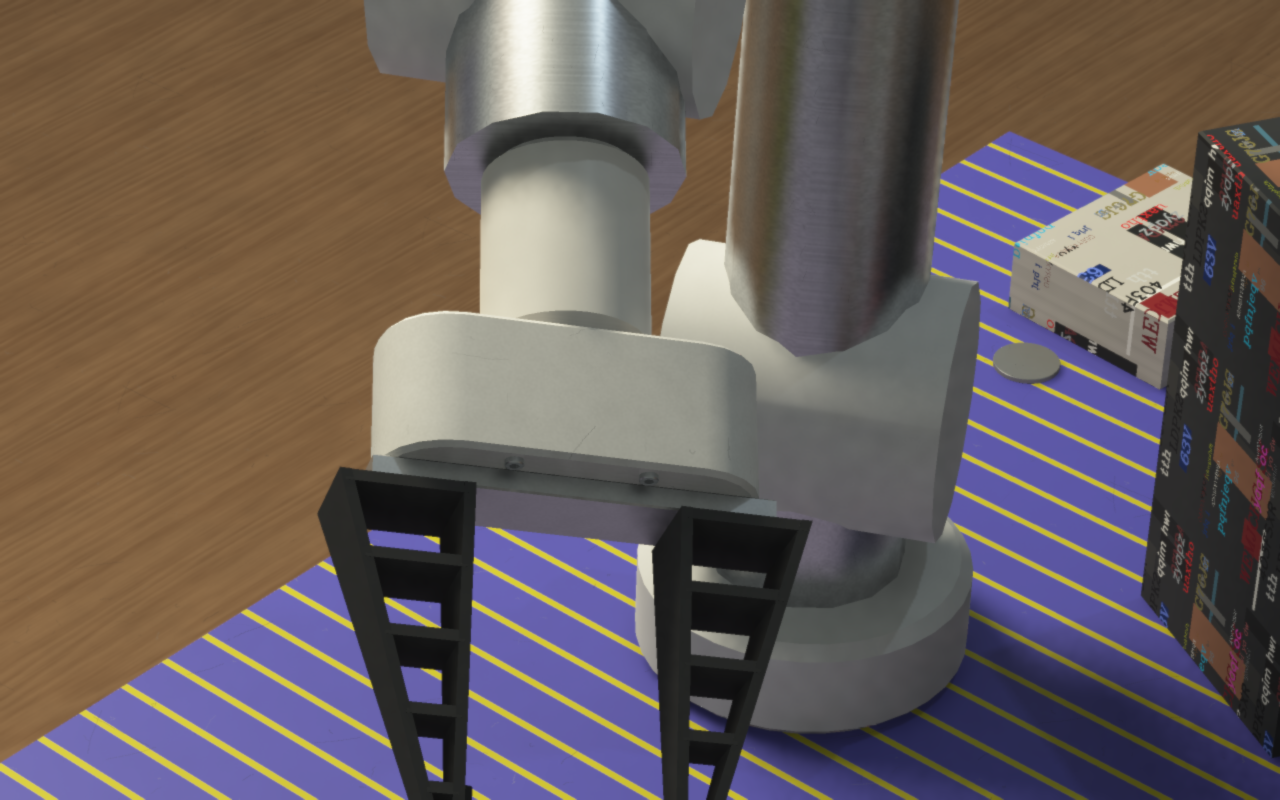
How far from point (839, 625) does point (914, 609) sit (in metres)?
0.025

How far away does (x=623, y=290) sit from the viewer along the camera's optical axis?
39.54 inches

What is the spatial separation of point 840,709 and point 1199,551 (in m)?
0.127

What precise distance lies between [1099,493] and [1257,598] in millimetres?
135

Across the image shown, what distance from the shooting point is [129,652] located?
2.438m

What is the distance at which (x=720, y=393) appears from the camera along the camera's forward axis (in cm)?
99.8

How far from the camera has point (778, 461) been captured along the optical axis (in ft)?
3.953

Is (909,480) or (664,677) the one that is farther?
(909,480)

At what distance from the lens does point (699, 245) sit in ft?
4.036

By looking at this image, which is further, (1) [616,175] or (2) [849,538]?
(2) [849,538]

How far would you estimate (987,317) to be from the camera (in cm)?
145.1

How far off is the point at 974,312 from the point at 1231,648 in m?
0.135

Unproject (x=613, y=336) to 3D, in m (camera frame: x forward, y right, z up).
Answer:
(0.996, -0.007, 0.016)

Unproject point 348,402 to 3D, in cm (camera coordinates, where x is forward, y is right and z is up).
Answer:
(266.7, -19.3, -0.2)

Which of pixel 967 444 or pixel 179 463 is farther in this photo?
pixel 179 463

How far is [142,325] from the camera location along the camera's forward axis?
107.75 inches

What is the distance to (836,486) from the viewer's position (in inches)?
47.51
